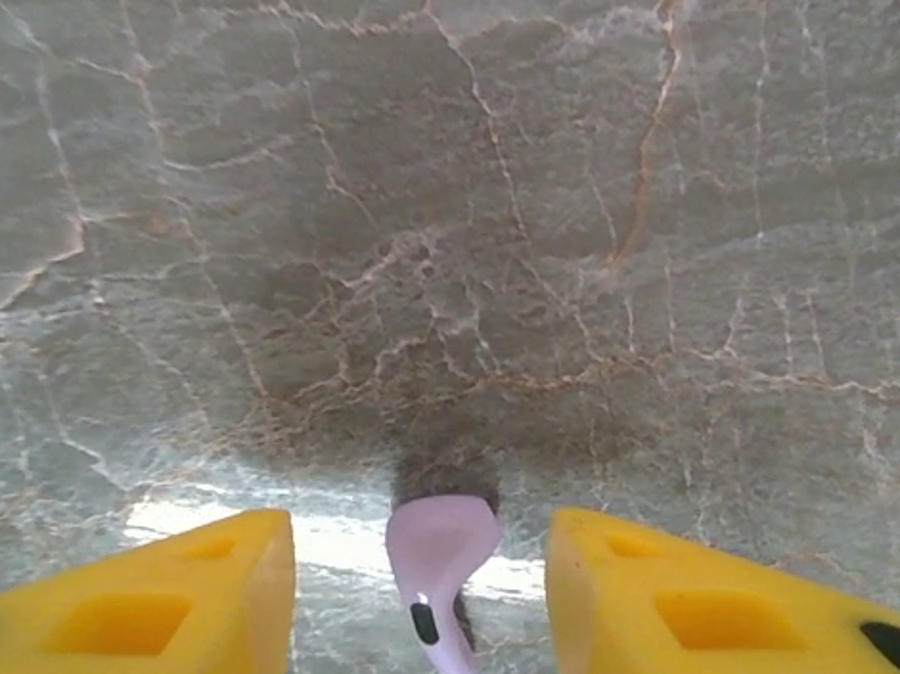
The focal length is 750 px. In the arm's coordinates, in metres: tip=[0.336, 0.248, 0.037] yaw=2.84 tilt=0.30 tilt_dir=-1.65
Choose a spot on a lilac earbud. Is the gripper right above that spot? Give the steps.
Lilac earbud: pixel (441, 539)
Going straight down, the gripper lands at: (428, 473)
Error right in the picture ≈ 0.002 m
Error up in the picture ≈ -0.007 m
Picture right, in the arm's axes = (cos(yaw), sin(yaw)) = (cos(2.84), sin(2.84)) = (-0.955, 0.297)
Picture up, in the arm's axes = (-sin(yaw), cos(yaw)) = (-0.297, -0.955)
Move = error right · picture right + error up · picture up = 0.002 · (-0.955, 0.297) + (-0.007) · (-0.297, -0.955) = (0.000, 0.007) m
Goal = tip + move = (0.336, 0.248) + (0.000, 0.007) = (0.336, 0.255) m
Length of the move = √(0.000² + 0.007²) = 0.007 m
Lined up (within 0.02 m)? 0.007 < 0.02, so yes
